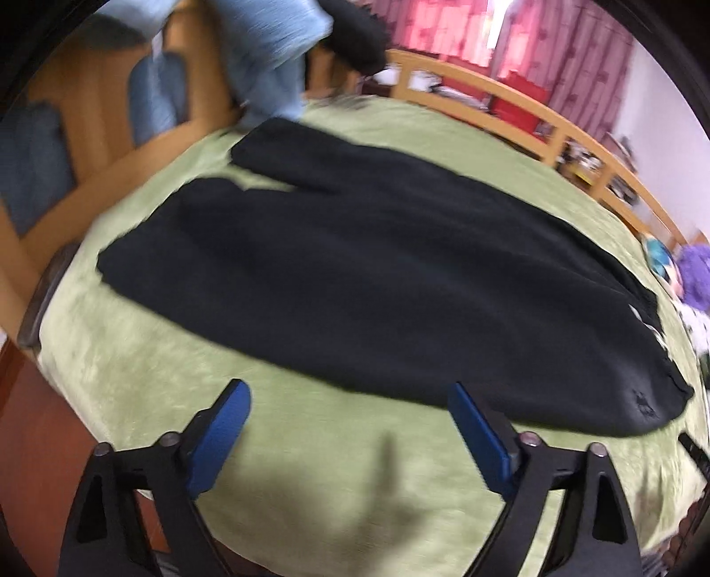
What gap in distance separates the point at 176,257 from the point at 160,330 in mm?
79

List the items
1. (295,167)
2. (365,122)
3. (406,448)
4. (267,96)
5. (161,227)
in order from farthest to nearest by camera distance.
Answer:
(365,122) → (267,96) → (295,167) → (161,227) → (406,448)

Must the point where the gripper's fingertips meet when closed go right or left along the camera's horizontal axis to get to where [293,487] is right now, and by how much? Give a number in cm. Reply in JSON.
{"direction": "left", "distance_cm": 3.2}

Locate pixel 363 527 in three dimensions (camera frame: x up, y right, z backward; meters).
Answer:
(-0.122, 0.007, -0.120)

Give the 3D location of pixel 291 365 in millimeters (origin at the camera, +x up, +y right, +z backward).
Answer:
(-36, -40, -178)

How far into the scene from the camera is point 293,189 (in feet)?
1.08

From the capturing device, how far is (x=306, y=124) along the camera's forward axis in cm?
40.6

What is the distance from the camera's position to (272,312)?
201 mm

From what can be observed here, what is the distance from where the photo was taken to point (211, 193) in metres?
0.27

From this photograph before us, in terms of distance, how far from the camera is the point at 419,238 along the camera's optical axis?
0.28 m

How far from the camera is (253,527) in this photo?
0.11m

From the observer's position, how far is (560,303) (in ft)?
0.86

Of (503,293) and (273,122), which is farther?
(273,122)

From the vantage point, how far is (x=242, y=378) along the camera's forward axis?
0.17m

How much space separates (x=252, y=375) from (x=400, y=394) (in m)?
0.10

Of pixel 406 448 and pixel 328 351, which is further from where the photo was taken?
pixel 328 351

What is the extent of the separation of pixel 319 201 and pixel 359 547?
1.039 feet

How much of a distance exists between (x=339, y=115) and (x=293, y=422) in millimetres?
772

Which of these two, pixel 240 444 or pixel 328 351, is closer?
pixel 240 444

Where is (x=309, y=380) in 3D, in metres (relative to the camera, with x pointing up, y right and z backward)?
(-0.045, -0.028, -0.174)

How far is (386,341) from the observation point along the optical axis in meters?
0.20

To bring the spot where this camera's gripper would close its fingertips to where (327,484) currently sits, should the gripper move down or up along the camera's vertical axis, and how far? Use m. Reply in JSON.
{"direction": "down", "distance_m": 0.064}

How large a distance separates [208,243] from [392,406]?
0.711ft

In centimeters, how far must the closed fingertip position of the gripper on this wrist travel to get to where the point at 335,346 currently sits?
6.0

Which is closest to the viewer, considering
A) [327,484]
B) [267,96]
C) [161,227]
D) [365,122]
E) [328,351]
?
[327,484]

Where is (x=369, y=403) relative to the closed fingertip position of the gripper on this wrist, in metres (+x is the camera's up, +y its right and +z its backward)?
(-0.026, 0.012, -0.042)

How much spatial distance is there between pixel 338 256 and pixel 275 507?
0.680 ft
